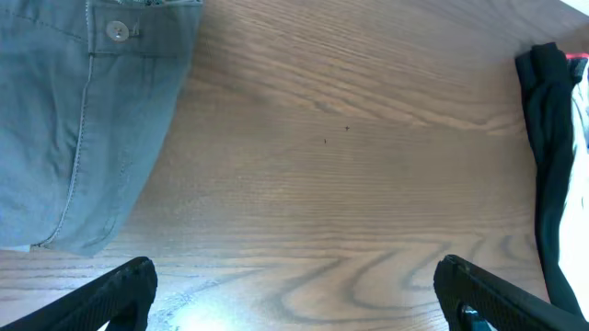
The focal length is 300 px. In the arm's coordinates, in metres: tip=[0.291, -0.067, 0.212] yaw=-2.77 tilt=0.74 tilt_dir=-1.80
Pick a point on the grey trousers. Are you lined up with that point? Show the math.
Grey trousers: at (97, 53)
Going straight down, the gripper lands at: (188, 225)
Error right in the image ≈ -0.079 m
Error up in the image ≈ 0.126 m
Image right, in the arm's axes = (cos(yaw), sin(yaw)) = (cos(-2.77), sin(-2.77)) = (-0.932, -0.363)
Image up, in the arm's axes = (-sin(yaw), cos(yaw)) = (0.363, -0.932)
Move = error right · image right + error up · image up = -0.079 · (-0.932, -0.363) + 0.126 · (0.363, -0.932) = (0.119, -0.089) m
Target = tip + move = (0.291, -0.067) + (0.119, -0.089) = (0.410, -0.156) m
Length of the move = √(0.119² + (-0.089)²) = 0.149 m
Lined up (within 0.02 m)? 0.149 ≥ 0.02, so no
